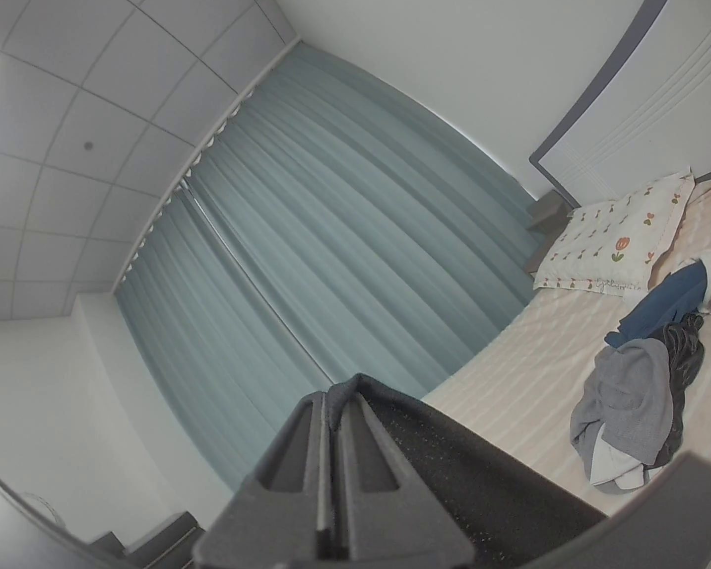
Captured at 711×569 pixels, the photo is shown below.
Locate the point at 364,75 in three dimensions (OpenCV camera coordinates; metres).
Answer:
(0.110, -1.521, 1.537)

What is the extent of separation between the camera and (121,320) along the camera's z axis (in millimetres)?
2150

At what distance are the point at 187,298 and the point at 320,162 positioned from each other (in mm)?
1592

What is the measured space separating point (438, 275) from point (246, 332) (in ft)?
4.581

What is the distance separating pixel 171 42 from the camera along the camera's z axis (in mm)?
984

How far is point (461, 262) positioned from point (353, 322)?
0.750 m

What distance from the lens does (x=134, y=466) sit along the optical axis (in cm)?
158.1

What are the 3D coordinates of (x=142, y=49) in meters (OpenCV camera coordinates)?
(-1.321, -1.483, 0.875)

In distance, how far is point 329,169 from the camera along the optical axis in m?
1.635

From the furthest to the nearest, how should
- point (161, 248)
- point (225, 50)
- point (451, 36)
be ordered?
point (161, 248) > point (225, 50) > point (451, 36)

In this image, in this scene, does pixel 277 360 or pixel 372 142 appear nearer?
pixel 372 142

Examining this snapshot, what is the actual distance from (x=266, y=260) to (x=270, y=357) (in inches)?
27.59

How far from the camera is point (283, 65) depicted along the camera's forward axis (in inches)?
66.92

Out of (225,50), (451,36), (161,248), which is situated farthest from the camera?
(161,248)

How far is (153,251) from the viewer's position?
6.736 ft

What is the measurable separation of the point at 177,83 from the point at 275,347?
6.900 ft

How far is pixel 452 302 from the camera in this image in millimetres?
1494

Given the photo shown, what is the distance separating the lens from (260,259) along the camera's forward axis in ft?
5.775

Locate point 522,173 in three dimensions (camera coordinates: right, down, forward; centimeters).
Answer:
(96.7, -59.9, 125.5)

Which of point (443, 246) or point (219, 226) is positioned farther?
point (219, 226)

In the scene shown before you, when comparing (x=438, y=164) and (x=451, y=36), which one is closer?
(x=451, y=36)

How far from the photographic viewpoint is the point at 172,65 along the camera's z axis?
1.123m

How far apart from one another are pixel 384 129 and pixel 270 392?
6.676ft
